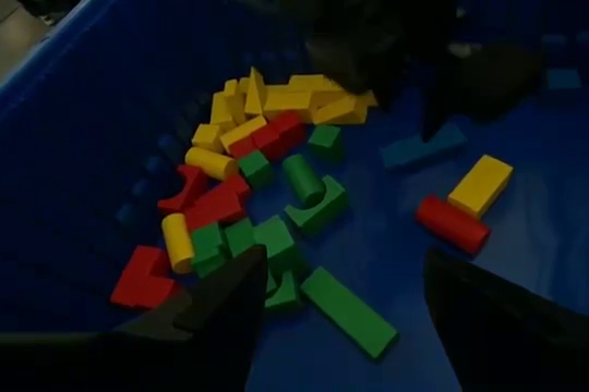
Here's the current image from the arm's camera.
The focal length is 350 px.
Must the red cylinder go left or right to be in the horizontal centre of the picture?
Left.
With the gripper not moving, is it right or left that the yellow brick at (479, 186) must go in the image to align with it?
Left.
